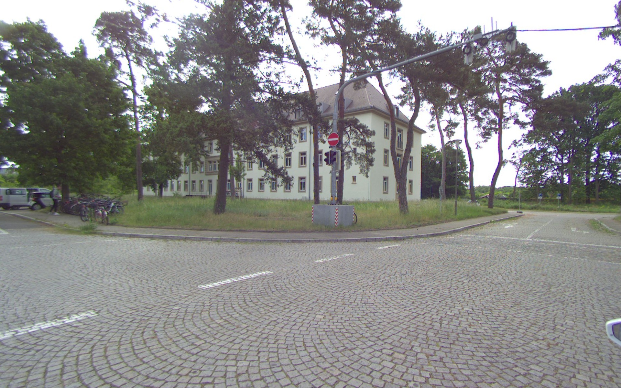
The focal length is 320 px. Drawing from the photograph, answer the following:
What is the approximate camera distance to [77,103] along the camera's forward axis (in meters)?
21.2

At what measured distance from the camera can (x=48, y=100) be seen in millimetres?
20428

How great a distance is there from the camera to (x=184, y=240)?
1043 cm

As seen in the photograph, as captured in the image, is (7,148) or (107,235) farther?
(7,148)

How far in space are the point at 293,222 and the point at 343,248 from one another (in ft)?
18.3

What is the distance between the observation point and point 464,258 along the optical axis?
752cm

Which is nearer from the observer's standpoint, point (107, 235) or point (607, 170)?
point (107, 235)

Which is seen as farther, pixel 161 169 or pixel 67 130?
pixel 161 169

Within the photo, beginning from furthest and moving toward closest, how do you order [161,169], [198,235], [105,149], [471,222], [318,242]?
[161,169], [105,149], [471,222], [198,235], [318,242]

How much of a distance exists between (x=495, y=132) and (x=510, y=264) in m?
34.1

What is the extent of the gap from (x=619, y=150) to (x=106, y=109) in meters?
94.0

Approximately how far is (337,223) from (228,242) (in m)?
5.44

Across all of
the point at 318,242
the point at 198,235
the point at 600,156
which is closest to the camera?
the point at 318,242

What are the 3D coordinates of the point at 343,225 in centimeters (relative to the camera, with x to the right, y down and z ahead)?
(133, 122, 1404)

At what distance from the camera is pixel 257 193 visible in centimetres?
5239

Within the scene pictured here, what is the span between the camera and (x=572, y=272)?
6.39 metres

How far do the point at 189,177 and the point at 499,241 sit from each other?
63.4 metres

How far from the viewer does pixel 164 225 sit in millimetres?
13288

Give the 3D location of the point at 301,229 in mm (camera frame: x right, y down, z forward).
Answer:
(-455, 1298, 13055)

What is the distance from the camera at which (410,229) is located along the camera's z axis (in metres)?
13.9

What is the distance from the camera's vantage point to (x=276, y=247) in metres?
9.09

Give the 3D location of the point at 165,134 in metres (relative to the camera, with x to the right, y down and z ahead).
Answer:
(-5.42, -2.18, 11.67)

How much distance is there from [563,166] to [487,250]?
290ft
